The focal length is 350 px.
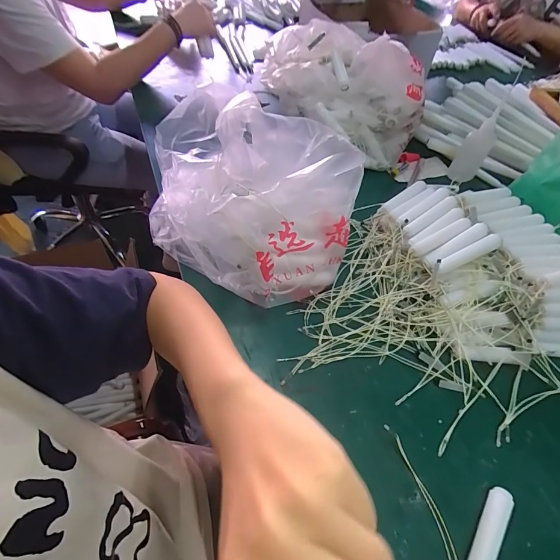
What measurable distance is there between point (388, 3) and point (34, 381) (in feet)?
3.90

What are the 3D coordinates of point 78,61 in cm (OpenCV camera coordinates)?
(-41.8, -45.4, 71.9)

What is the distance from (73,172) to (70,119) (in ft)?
0.49

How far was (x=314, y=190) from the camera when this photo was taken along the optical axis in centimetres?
38.1

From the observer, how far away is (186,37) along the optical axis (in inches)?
33.01

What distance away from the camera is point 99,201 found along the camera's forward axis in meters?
1.58

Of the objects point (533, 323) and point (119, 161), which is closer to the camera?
point (533, 323)

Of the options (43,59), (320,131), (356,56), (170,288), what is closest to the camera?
(170,288)

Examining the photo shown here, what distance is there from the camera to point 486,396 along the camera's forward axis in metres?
0.40

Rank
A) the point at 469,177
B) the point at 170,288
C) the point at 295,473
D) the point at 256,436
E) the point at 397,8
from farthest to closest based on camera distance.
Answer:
the point at 397,8
the point at 469,177
the point at 170,288
the point at 256,436
the point at 295,473

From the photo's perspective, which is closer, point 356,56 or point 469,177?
point 356,56

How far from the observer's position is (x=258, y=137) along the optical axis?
0.49 m

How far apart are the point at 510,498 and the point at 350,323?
0.23m

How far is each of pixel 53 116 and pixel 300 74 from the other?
710 mm

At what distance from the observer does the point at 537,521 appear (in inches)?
12.82

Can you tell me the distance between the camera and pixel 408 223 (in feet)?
1.61

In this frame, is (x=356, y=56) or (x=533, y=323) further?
(x=356, y=56)

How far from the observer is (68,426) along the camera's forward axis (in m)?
0.30

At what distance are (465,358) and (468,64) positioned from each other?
0.99 metres

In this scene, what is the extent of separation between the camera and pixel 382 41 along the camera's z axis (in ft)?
1.85

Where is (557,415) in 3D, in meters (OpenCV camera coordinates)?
(0.312, 0.153, 0.390)

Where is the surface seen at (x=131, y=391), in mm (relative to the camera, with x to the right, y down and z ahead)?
(-463, 349, 1080)

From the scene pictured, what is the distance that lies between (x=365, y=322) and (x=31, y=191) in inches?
44.07
